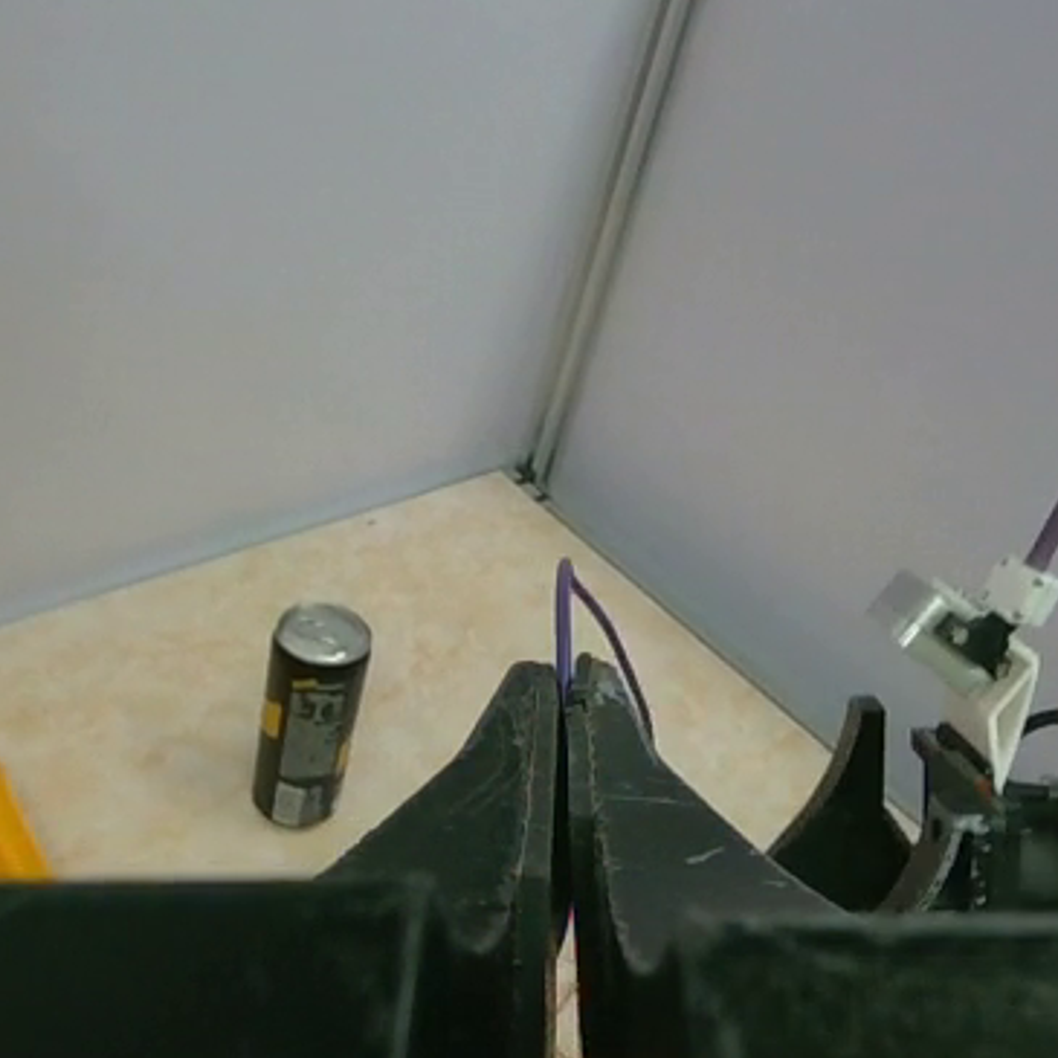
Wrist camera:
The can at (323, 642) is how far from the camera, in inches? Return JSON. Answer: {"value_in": 25.5}
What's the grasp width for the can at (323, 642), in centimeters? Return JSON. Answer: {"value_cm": 5.4}
